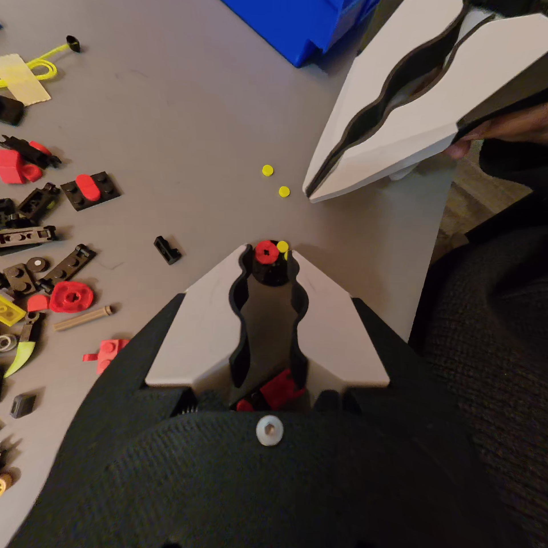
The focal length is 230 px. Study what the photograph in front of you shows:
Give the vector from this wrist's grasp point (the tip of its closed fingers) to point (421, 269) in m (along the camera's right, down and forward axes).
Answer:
(0.127, 0.010, 0.045)

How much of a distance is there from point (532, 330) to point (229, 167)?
22.9 cm

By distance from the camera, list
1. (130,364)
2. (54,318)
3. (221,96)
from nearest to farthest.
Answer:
(130,364) < (54,318) < (221,96)

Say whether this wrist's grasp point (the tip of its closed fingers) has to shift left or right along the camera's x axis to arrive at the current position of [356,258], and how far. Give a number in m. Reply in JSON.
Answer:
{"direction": "right", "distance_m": 0.065}

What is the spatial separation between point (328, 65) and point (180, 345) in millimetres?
278

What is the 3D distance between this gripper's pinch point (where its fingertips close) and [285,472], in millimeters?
121

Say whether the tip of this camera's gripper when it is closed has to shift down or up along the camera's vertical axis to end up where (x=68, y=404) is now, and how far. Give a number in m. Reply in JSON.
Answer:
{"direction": "down", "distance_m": 0.078}

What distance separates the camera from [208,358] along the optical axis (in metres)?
0.070

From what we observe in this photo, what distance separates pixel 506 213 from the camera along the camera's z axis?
0.965ft

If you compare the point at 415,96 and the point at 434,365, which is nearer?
the point at 415,96

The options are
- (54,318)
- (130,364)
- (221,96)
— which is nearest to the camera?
(130,364)

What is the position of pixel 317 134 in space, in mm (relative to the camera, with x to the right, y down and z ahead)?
(37, -120, 197)

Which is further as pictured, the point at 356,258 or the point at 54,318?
the point at 356,258

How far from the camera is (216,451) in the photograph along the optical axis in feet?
0.154

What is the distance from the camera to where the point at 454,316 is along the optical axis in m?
0.162

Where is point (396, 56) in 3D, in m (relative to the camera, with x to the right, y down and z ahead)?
(0.054, -0.096, 0.101)

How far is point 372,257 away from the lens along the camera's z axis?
186 millimetres

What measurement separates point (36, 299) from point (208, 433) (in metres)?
0.124

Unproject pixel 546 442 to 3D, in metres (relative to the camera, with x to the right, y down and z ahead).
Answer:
(0.133, 0.082, 0.112)

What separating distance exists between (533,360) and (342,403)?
0.150m

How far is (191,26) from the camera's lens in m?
0.183

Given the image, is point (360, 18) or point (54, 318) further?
point (360, 18)

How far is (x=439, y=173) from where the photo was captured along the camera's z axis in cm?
23.3

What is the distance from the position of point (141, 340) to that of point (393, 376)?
78 mm

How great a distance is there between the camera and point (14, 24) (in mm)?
144

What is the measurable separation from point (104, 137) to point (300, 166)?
0.134m

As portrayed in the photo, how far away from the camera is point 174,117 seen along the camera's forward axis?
6.37 inches
